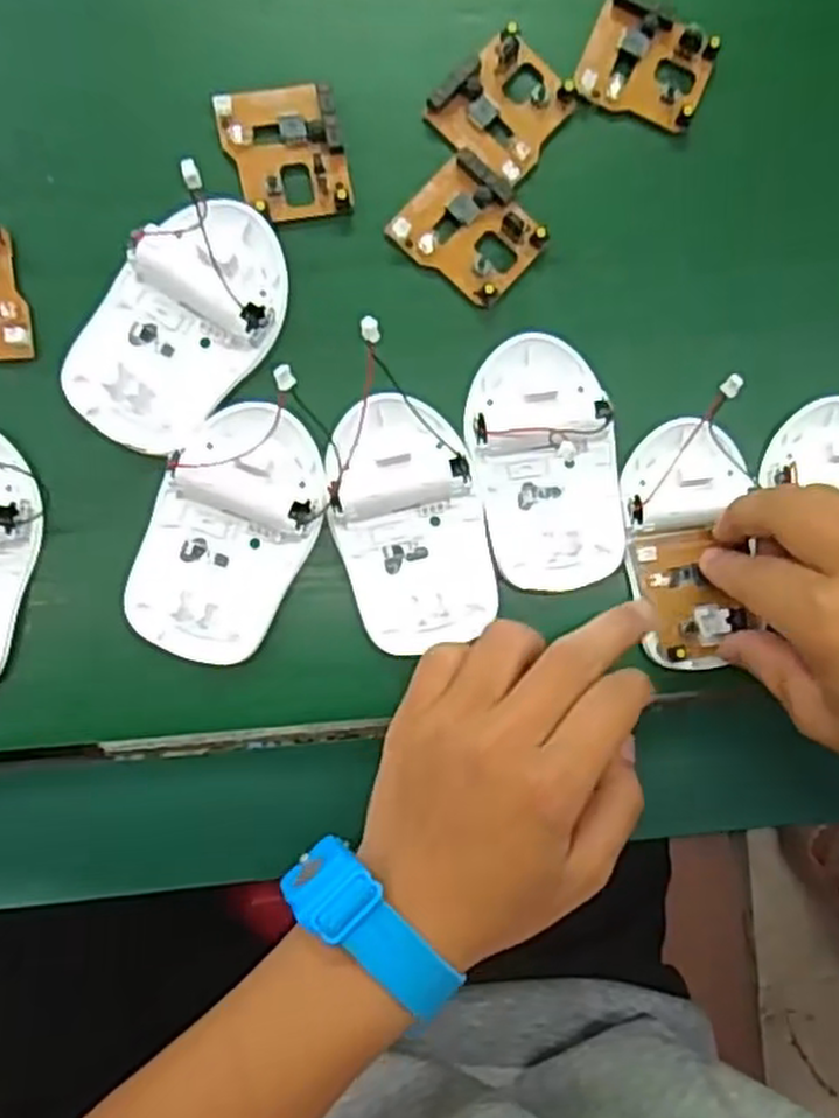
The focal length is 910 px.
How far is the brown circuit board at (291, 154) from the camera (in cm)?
34.8
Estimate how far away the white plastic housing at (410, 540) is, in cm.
34.9
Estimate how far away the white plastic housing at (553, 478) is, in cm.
35.6
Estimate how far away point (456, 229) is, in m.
0.35
